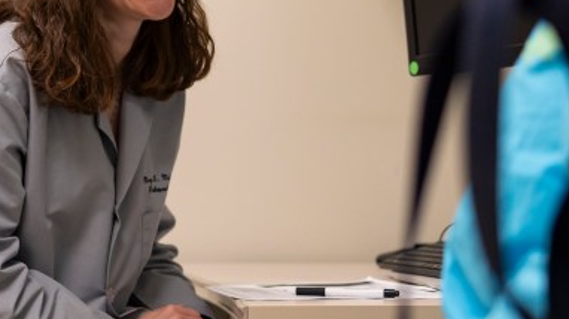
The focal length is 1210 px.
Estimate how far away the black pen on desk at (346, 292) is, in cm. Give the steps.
Edge pixels: (294, 292), (399, 292)
True size ≈ 15.2 cm
Size in the image = 399 - 294 = 105 px
Depth = focal length × true size / size in the image = 1210 × 15.2 / 105 = 175.2 cm
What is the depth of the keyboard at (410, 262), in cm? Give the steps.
Edge pixels: (376, 256), (442, 264)
True size ≈ 11.0 cm
Size in the image = √((442 - 376)² + (264 - 256)²) = 66 px
Depth = focal length × true size / size in the image = 1210 × 11.0 / 66 = 201.7 cm
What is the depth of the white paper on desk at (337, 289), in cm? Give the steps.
Edge pixels: (214, 292), (436, 289)
True size ≈ 33.2 cm
Size in the image = √((436 - 214)² + (292 - 289)²) = 222 px
Depth = focal length × true size / size in the image = 1210 × 33.2 / 222 = 181.0 cm
